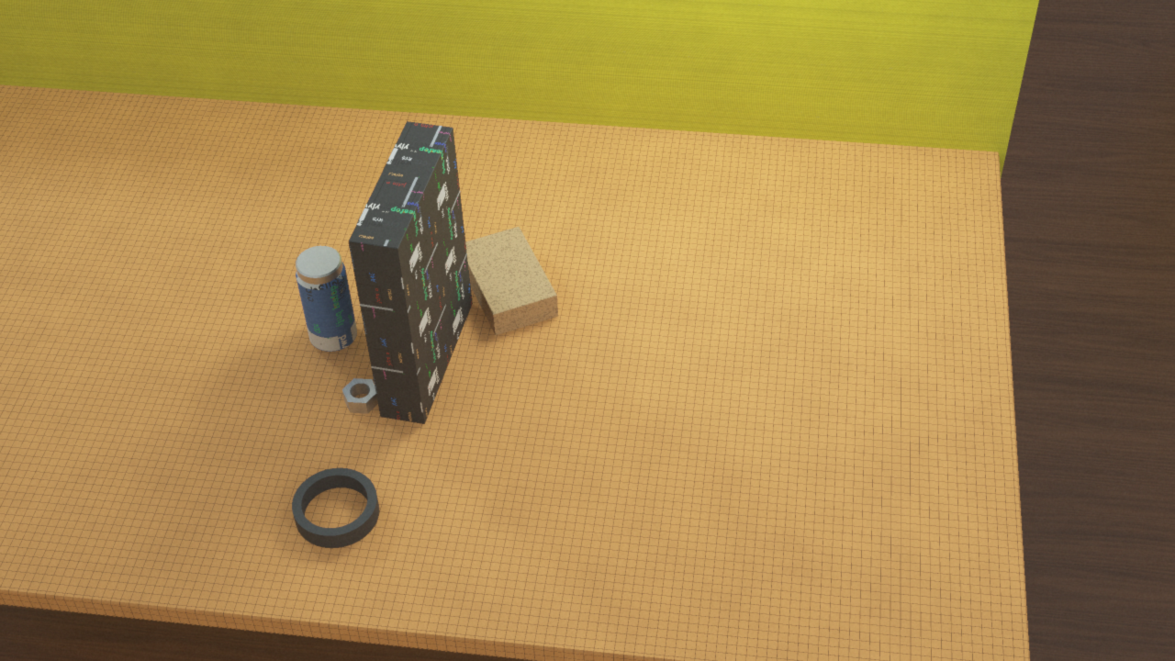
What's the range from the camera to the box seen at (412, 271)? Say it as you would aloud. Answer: One hundred eighty centimetres.
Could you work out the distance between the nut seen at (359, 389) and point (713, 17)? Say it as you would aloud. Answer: Seventy centimetres.
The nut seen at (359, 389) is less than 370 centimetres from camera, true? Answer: Yep.
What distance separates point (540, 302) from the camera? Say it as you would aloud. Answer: Two hundred three centimetres.
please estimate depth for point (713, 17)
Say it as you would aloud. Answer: Two hundred sixteen centimetres.
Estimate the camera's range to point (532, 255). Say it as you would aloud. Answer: Two hundred eight centimetres.
